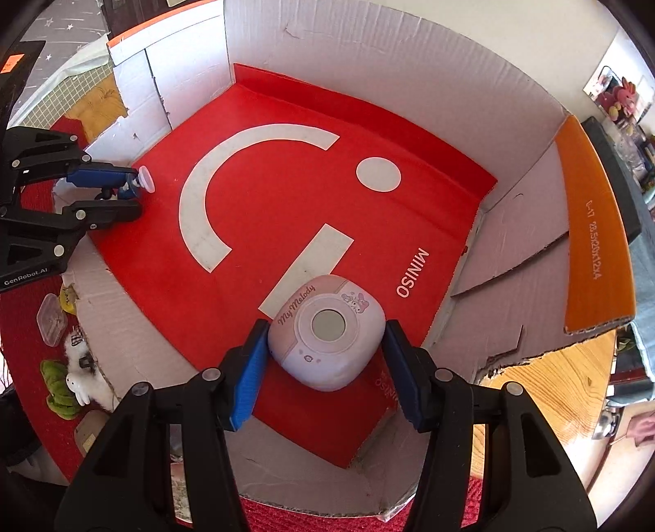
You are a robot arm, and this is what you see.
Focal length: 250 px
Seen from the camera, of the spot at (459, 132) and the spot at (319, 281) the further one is the spot at (459, 132).
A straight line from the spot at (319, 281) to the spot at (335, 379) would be 4.3 cm long.
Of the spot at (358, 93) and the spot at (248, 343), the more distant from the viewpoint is the spot at (358, 93).
